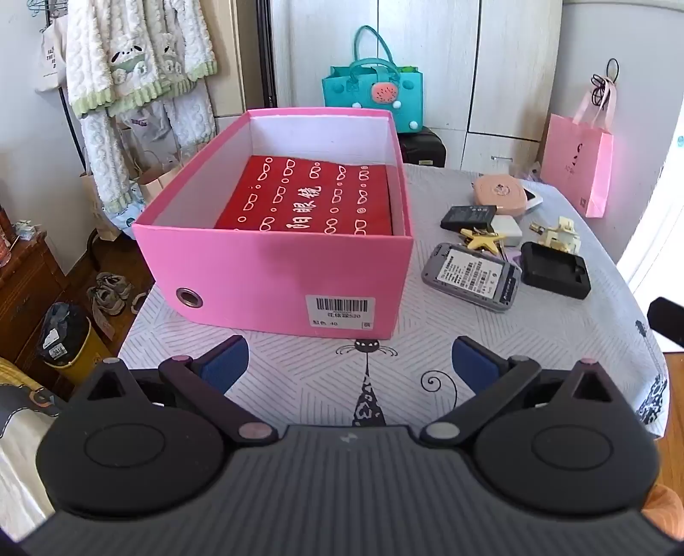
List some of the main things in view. open box, handbag, small gadgets, hanging clothes, table
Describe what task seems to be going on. The gripper seems to be about to sort or pack the small items on the table into the open box.
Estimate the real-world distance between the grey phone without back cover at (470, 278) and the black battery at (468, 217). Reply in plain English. Estimated: 10 cm.
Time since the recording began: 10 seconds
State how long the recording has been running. The recording has been running for 10 seconds.
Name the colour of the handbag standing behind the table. teal
